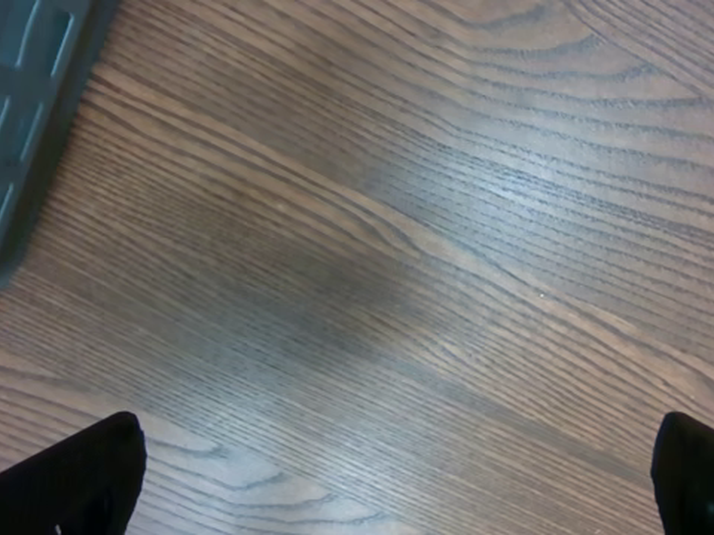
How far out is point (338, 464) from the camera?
0.910 feet

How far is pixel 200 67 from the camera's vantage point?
0.241m

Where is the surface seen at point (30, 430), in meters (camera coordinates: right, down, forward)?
(-0.181, 0.091, 0.280)

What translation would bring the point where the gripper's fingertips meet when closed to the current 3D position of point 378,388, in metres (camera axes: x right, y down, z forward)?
(0.006, 0.033, 0.173)

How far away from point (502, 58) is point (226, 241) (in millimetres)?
167

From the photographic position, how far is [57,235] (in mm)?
259

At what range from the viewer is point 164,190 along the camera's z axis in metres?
0.252

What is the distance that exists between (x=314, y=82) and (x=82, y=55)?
0.342ft

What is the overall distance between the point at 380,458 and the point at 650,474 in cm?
20.9

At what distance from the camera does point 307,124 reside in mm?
244

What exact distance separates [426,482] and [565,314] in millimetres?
126

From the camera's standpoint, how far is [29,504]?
71 mm

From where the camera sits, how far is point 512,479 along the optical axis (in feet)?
0.903

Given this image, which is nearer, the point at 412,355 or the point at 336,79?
the point at 336,79

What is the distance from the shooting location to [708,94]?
233mm

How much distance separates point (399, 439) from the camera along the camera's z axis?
273mm

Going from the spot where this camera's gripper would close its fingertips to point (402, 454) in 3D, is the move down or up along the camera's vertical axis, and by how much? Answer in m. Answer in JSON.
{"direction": "down", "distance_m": 0.073}

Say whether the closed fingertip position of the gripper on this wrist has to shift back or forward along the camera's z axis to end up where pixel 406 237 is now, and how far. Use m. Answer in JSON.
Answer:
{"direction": "forward", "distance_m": 0.157}

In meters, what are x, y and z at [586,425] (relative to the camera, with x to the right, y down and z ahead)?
(0.132, 0.091, 0.268)

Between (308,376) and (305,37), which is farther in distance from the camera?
(308,376)

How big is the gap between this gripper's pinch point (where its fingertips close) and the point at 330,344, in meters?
0.171

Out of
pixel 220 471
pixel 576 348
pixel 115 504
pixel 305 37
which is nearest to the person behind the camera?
pixel 115 504

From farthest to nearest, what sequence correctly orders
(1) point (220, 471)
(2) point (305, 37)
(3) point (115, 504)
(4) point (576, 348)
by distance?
(1) point (220, 471) → (4) point (576, 348) → (2) point (305, 37) → (3) point (115, 504)

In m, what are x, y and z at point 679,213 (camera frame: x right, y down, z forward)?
(0.172, -0.029, 0.244)

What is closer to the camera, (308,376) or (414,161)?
(414,161)

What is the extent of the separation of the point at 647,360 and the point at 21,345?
0.344 m

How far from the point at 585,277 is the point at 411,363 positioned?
0.105 meters
